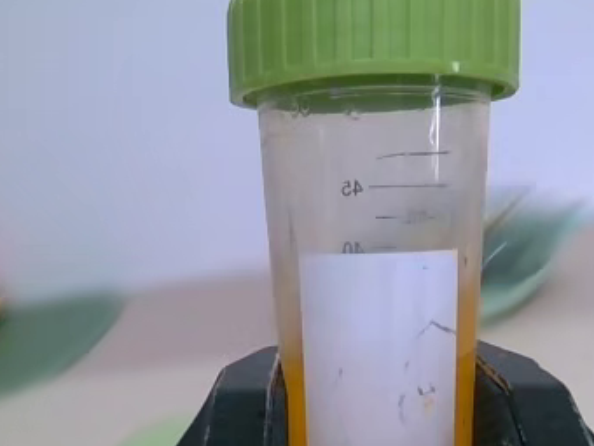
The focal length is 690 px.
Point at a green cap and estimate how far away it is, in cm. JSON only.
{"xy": [353, 14], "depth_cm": 6.6}
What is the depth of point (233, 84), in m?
0.08
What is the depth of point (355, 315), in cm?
7.6
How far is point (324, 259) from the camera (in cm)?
7.7
